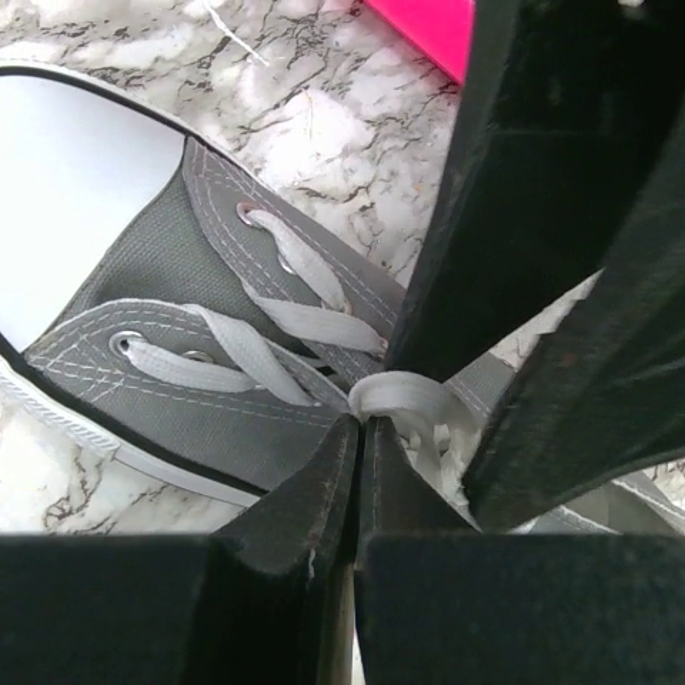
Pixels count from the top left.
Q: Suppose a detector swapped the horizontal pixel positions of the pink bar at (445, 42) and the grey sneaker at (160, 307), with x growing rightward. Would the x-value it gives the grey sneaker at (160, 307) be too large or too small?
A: too large
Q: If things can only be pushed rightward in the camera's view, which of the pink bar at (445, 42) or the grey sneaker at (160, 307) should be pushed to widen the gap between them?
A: the pink bar
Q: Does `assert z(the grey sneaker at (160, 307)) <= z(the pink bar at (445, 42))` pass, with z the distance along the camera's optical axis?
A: yes
